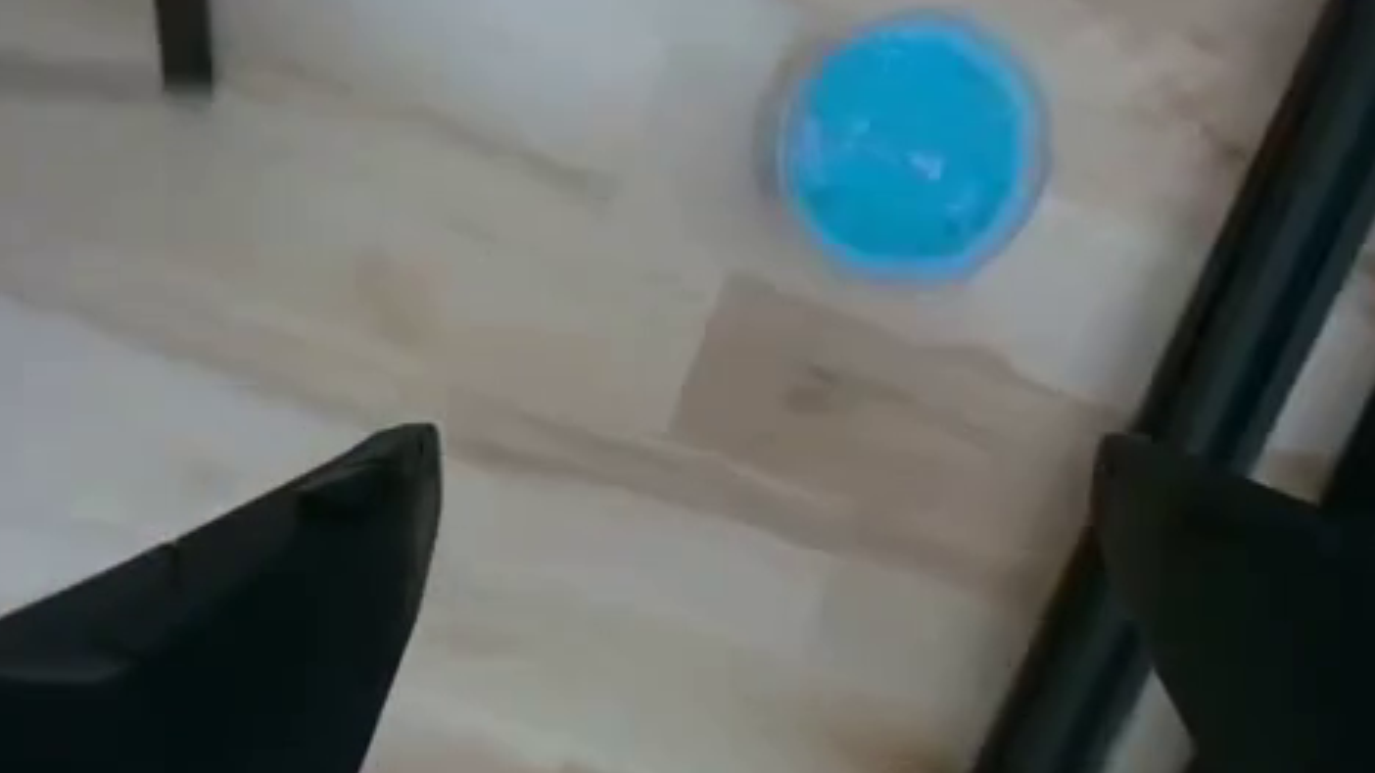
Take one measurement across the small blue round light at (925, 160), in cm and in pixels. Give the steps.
Actual span ≈ 5.1 cm
Edge pixels: (823, 58), (1006, 240)
Span in pixels = √((1006 - 823)² + (240 - 58)²) = 258 px
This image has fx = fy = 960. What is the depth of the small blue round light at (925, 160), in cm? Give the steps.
Depth = focal length × actual span / span in pixels = 960 × 5.1 / 258 = 19.0 cm
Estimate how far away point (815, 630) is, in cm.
24.2
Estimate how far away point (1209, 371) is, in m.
0.221
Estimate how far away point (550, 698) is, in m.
0.240
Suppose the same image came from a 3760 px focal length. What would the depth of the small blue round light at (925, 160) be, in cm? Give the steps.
Depth = focal length × actual span / span in pixels = 3760 × 5.1 / 258 = 74.3 cm
